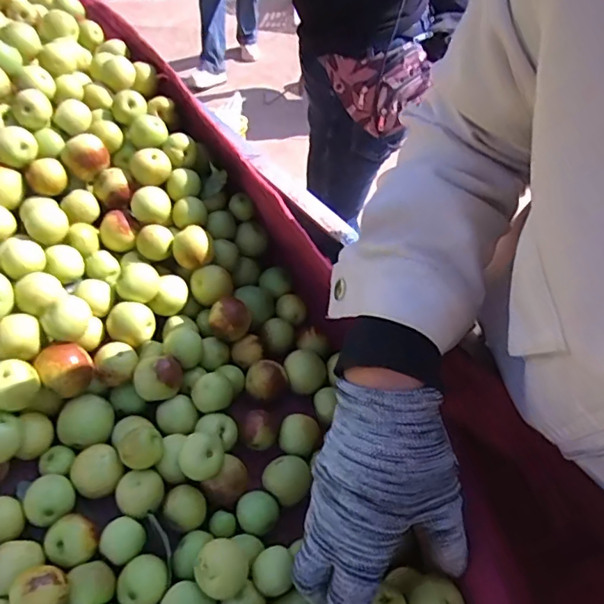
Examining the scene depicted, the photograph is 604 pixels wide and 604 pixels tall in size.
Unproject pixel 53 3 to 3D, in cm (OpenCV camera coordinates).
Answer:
(-30.9, -37.1, 63.7)

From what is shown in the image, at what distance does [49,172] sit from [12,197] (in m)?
0.04

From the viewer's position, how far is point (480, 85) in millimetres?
290

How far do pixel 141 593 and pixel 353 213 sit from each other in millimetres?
1009

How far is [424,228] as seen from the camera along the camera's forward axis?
302 mm

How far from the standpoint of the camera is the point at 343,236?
448mm

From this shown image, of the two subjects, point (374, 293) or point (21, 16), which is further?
point (21, 16)

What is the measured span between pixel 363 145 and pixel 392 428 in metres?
0.87

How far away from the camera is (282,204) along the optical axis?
1.396 feet

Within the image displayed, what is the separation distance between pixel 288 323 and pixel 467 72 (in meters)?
0.26

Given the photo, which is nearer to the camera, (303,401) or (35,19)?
(303,401)

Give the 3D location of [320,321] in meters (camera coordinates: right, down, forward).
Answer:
(0.016, 0.017, 0.464)

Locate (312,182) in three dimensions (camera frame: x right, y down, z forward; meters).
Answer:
(0.025, -0.274, 1.198)

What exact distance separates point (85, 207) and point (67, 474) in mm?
227

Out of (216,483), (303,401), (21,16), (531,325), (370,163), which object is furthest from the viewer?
(370,163)

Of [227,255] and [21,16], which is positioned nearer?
[227,255]

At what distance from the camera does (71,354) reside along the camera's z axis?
38.7 cm

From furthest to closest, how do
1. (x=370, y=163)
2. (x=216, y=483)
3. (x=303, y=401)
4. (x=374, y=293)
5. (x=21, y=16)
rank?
(x=370, y=163)
(x=21, y=16)
(x=303, y=401)
(x=216, y=483)
(x=374, y=293)

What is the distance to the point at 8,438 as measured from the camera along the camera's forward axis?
1.151 feet

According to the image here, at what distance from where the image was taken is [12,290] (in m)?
0.38

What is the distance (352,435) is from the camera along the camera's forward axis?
284 mm

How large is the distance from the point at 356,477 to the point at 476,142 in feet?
0.69

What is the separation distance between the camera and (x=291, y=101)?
106.63 inches
